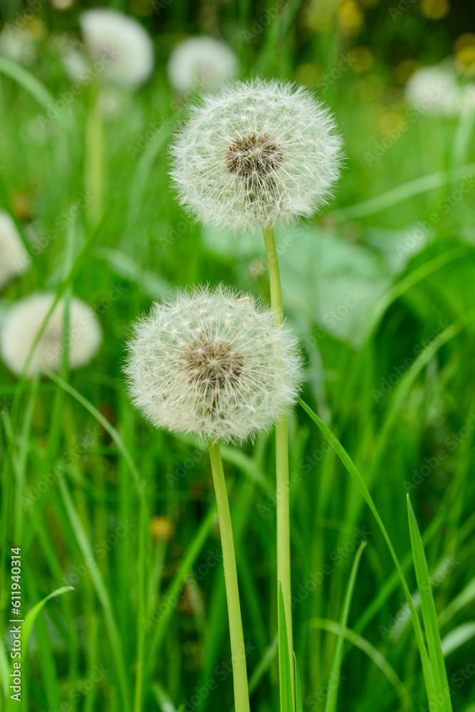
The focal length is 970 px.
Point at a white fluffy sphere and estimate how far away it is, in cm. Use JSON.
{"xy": [212, 364], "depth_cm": 25.2}
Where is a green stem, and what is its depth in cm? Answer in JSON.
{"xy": [94, 159], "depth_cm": 48.4}
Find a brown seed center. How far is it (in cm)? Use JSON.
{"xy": [211, 364], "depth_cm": 25.2}
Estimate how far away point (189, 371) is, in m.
0.253
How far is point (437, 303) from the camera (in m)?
0.400
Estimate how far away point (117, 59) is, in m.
0.531
